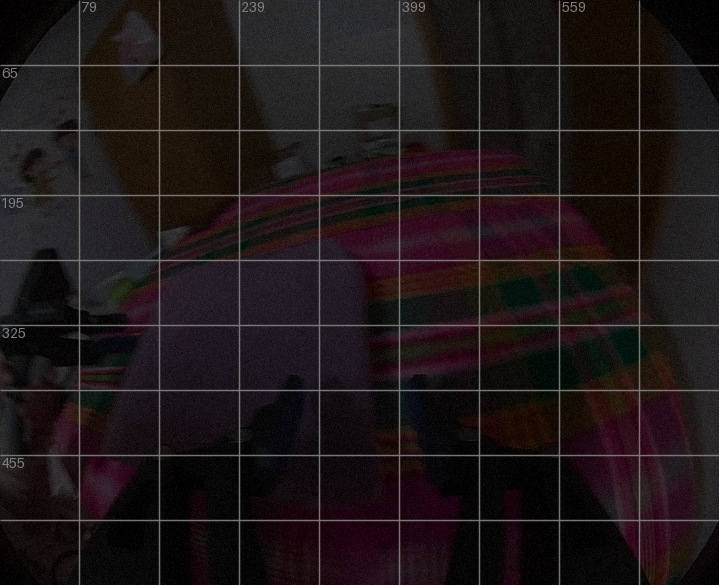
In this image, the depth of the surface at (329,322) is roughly 18.1 centimetres.
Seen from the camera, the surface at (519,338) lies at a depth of 17.4 centimetres.
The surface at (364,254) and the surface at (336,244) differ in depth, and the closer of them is the surface at (336,244).
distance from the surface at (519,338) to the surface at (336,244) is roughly 17.1 centimetres
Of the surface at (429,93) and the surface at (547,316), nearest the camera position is the surface at (547,316).
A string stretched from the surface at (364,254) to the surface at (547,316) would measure 19.1 centimetres.
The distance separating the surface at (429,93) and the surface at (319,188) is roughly 109.2 centimetres.
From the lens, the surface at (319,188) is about 49.4 centimetres away.
